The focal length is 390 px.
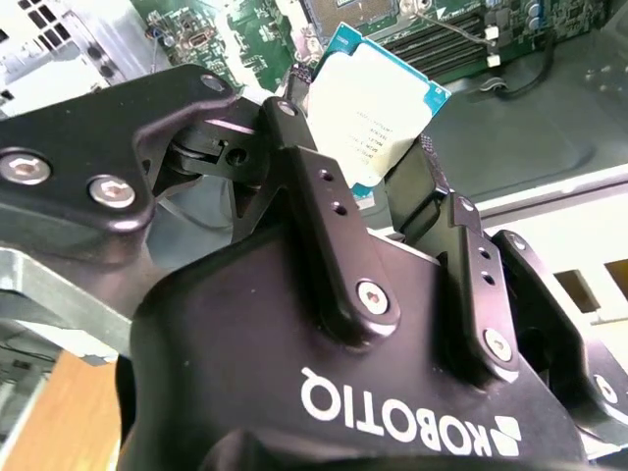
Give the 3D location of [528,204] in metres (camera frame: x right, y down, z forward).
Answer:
(0.111, -0.015, 0.200)

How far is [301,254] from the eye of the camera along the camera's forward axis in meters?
0.070

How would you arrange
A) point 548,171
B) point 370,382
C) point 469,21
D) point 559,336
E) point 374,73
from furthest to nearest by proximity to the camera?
point 469,21
point 548,171
point 374,73
point 559,336
point 370,382

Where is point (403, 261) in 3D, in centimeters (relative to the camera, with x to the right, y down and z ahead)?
(1.9, 0.6, 8.3)

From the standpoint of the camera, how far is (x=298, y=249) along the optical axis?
2.78 inches

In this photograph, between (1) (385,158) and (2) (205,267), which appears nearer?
(2) (205,267)

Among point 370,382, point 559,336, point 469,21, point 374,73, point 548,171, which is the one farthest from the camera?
point 469,21

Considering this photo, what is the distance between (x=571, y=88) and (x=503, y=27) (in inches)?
2.54

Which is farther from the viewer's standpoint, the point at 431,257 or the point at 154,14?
the point at 154,14

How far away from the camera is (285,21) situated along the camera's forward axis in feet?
0.912

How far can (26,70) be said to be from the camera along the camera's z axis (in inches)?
9.85

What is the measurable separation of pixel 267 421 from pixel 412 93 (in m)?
0.114

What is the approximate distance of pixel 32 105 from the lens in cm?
24.3

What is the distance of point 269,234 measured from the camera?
7.1 cm

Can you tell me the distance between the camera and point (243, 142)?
9.8 cm

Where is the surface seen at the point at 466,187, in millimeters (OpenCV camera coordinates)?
(90, -27, 229)

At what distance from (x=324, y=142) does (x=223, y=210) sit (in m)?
0.198

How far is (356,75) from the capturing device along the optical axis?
0.123 m

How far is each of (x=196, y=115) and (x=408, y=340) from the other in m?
0.065

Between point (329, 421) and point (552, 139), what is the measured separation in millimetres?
241

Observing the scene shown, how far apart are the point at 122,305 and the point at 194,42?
0.935ft

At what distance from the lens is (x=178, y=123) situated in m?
0.082
